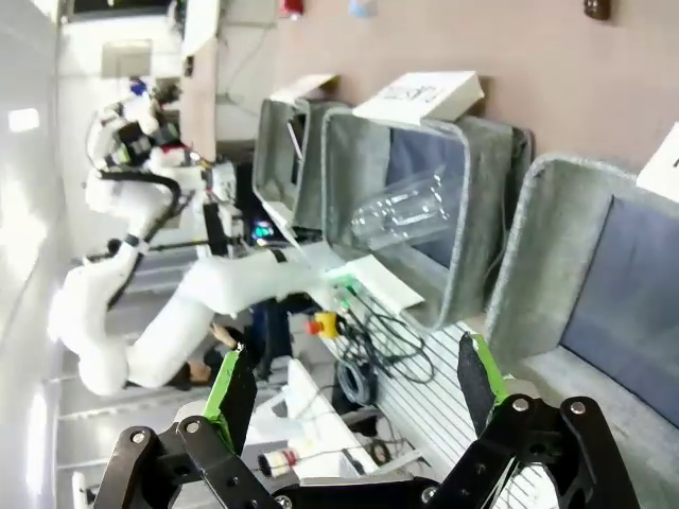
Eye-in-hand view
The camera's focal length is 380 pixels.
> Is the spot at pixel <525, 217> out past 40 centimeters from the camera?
no
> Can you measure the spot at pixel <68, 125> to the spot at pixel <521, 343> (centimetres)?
Best guess: 563.5 centimeters.
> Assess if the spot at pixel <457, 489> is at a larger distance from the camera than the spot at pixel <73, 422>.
no
